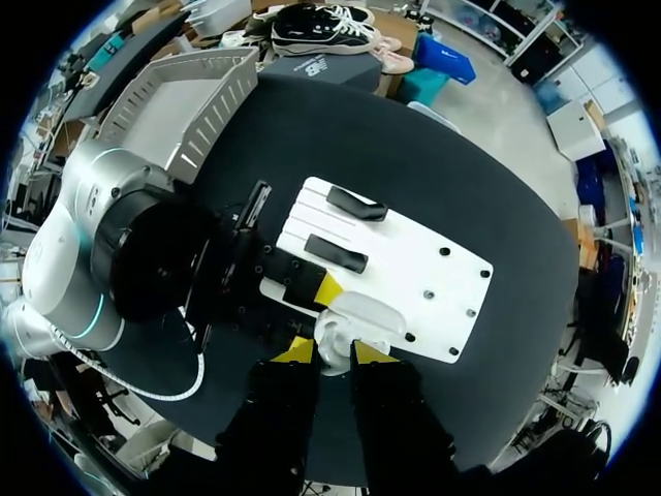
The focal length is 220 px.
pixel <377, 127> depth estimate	27.4 cm
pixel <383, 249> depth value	26.3 cm
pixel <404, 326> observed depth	12.0 cm
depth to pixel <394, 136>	27.5 cm
